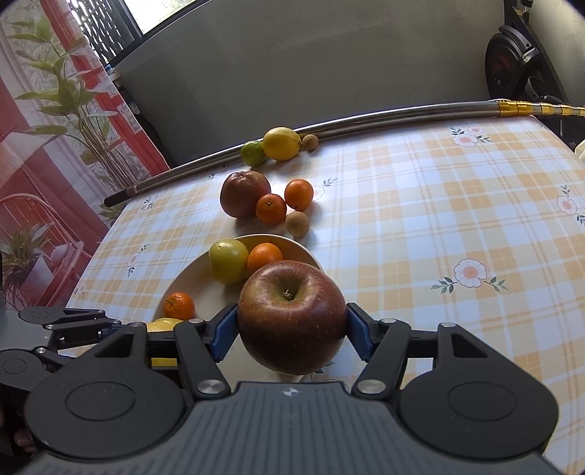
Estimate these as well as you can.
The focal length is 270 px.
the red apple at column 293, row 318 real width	50 mm.
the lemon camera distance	412 mm.
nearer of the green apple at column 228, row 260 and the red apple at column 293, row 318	The red apple.
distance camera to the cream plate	303 mm.
